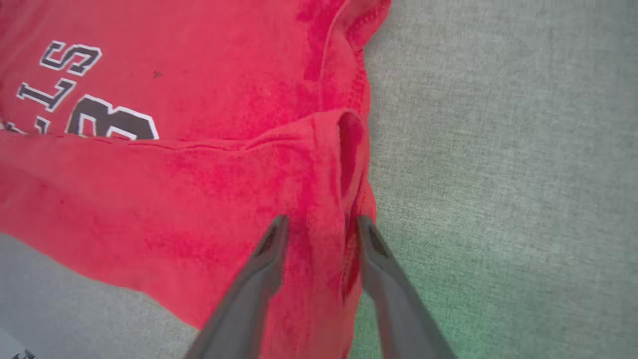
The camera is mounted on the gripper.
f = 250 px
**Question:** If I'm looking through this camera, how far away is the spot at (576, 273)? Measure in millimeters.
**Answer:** 95 millimeters

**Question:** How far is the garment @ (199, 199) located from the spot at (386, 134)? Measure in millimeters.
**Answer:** 102 millimeters

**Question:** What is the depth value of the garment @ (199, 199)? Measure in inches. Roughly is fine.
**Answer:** 5 inches

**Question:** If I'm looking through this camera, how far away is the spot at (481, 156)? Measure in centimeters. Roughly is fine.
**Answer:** 11 centimeters

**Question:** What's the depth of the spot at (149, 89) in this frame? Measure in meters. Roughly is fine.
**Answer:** 0.15 meters

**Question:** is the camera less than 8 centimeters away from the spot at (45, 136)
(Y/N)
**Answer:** N

